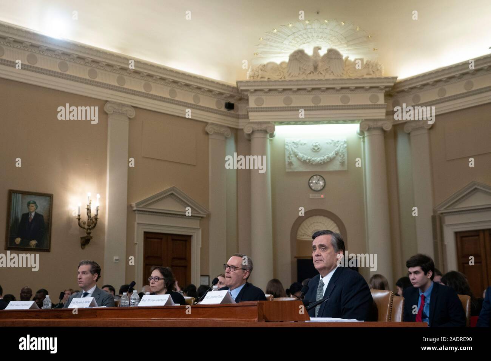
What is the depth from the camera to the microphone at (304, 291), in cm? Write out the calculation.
Opposite edges: (305, 284), (301, 299)
True span parallel to the image plane ≈ 10.7 cm
Apparent span = sqrt((305 - 301)^2 + (299 - 284)^2) = 16 px
Focal length ≈ 540 px
Depth = focal length * true span / apparent span = 540 * 10.7 / 16 = 361.1 cm
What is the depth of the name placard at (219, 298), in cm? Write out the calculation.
Opposite edges: (197, 303), (235, 302)
True span parallel to the image plane ≈ 23.2 cm
Apparent span = sqrt((235 - 197)^2 + (303 - 302)^2) = 38 px
Depth = focal length * true span / apparent span = 540 * 23.2 / 38 = 329.7 cm
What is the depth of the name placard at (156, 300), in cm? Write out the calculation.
Opposite edges: (138, 304), (174, 304)
True span parallel to the image plane ≈ 26.3 cm
Apparent span = 174 - 138 = 36 px
Depth = focal length * true span / apparent span = 540 * 26.3 / 36 = 394.5 cm
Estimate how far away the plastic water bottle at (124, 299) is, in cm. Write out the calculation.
Opposite edges: (125, 292), (123, 307)
True span parallel to the image plane ≈ 14.7 cm
Apparent span = sqrt((125 - 123)^2 + (307 - 292)^2) = 15 px
Depth = focal length * true span / apparent span = 540 * 14.7 / 15 = 529.2 cm
